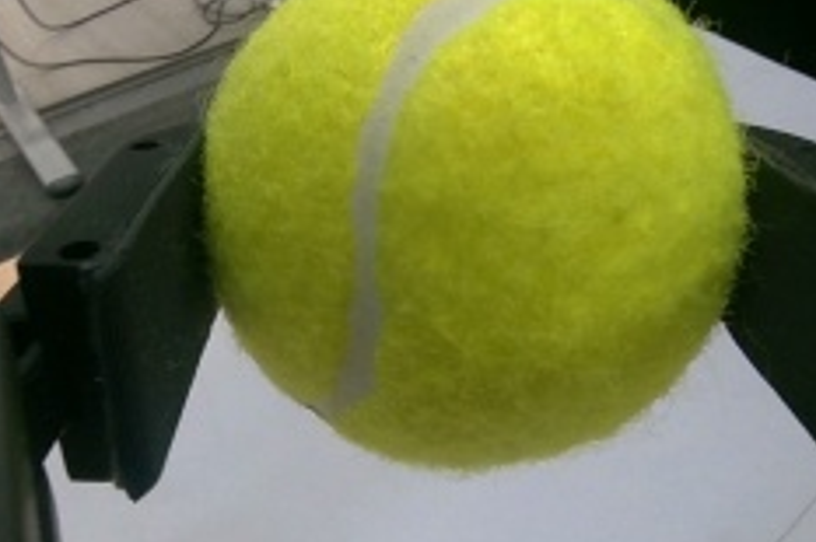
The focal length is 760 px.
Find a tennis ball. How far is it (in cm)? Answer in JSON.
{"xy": [474, 197], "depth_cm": 7.7}
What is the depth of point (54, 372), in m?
0.078
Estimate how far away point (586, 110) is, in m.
0.078
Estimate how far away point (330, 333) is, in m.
0.087
